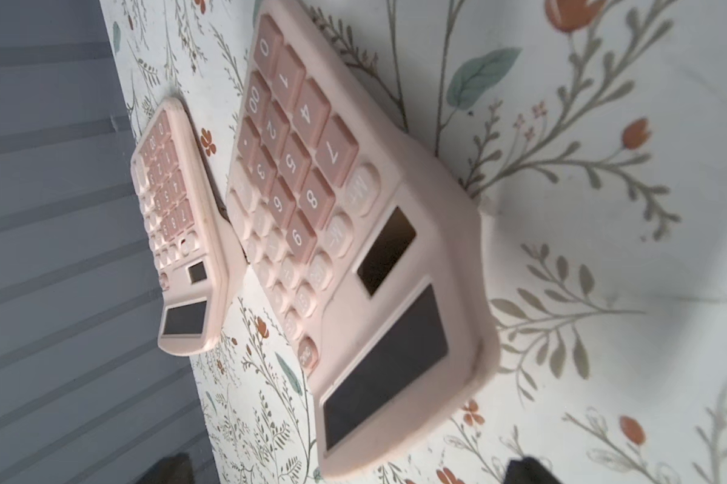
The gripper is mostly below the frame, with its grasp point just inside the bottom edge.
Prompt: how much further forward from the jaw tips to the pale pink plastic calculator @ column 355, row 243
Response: The pale pink plastic calculator @ column 355, row 243 is 6.0 centimeters ahead.

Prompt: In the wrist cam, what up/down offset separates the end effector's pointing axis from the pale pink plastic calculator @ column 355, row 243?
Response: Just 2.8 centimeters up.

